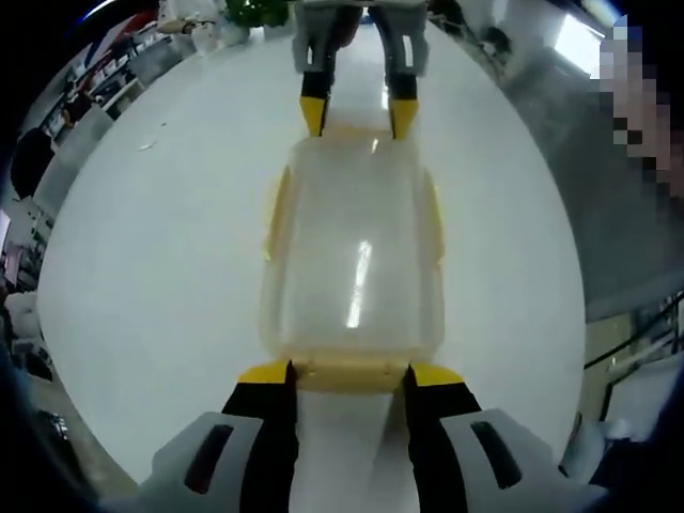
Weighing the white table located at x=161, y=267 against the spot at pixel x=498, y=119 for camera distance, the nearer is the white table located at x=161, y=267.
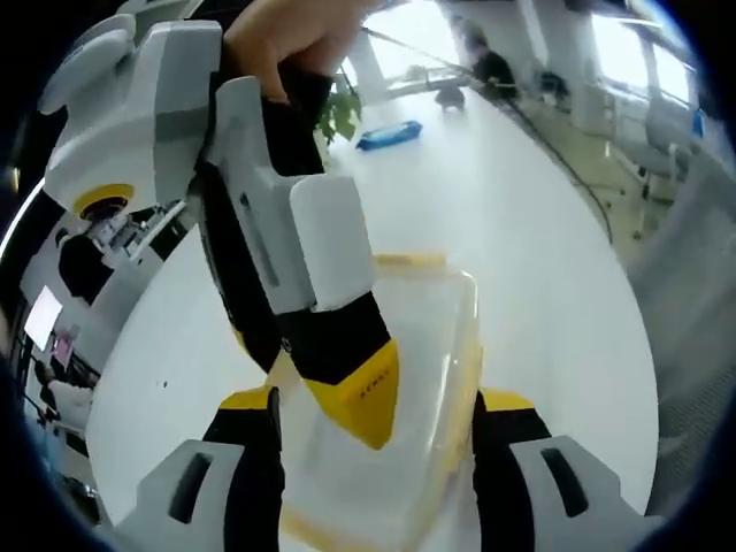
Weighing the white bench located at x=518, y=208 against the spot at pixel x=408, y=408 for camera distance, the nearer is the spot at pixel x=408, y=408.
